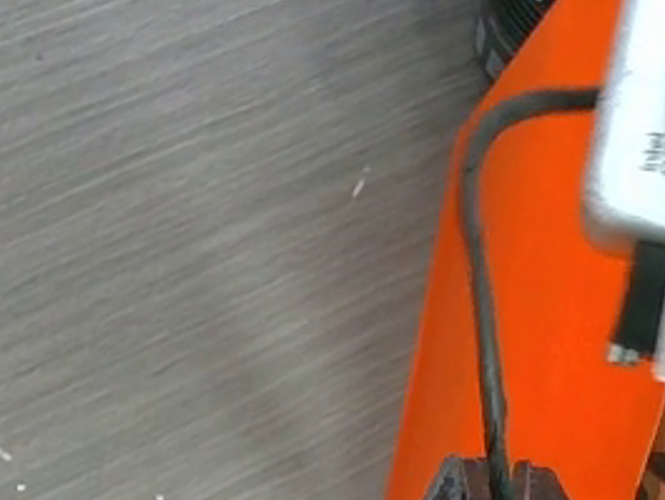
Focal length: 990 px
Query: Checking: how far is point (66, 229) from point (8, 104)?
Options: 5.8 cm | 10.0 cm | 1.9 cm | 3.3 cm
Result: 5.8 cm
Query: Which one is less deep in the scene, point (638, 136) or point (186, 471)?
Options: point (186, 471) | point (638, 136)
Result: point (638, 136)
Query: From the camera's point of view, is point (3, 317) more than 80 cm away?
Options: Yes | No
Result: No
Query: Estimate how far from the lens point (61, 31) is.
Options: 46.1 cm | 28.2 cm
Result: 46.1 cm
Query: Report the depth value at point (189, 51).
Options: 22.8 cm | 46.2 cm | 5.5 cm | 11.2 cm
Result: 46.2 cm
